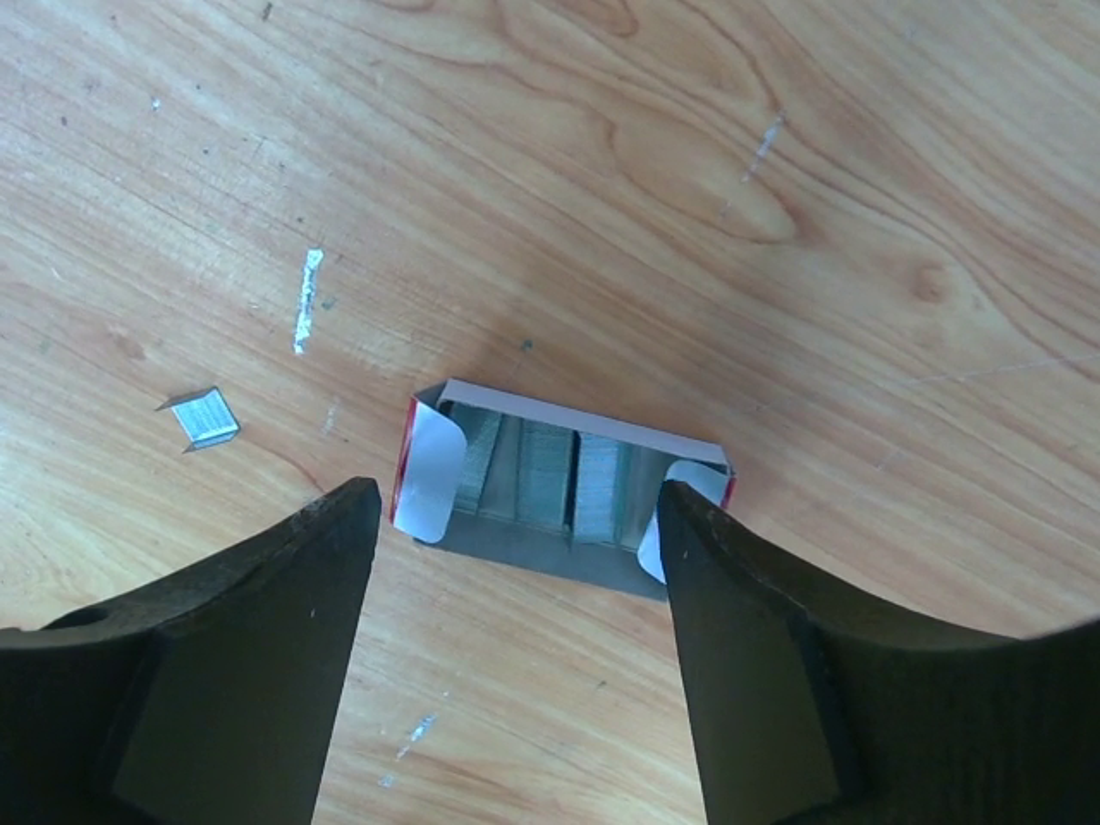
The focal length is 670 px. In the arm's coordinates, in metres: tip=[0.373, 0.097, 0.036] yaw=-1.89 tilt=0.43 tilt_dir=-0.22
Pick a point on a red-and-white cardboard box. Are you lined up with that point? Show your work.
Red-and-white cardboard box: pixel (433, 447)
Going straight down, the gripper lands at: (521, 464)
Gap right in the picture ≈ -0.018 m
Gap up in the picture ≈ 0.010 m
Picture right, in the arm's axes = (cos(yaw), sin(yaw)) = (cos(-1.89), sin(-1.89)) = (-0.314, -0.949)
Picture up, in the arm's axes = (-sin(yaw), cos(yaw)) = (0.949, -0.314)
Move = gap right × picture right + gap up × picture up = -0.018 × (-0.314, -0.949) + 0.010 × (0.949, -0.314) = (0.015, 0.014) m
Goal = tip + move = (0.373, 0.097) + (0.015, 0.014) = (0.388, 0.111) m
Distance to move = √(0.015² + 0.014²) = 0.021 m
Lined up (within 0.02 m)? 0.021 ≥ 0.02, so no
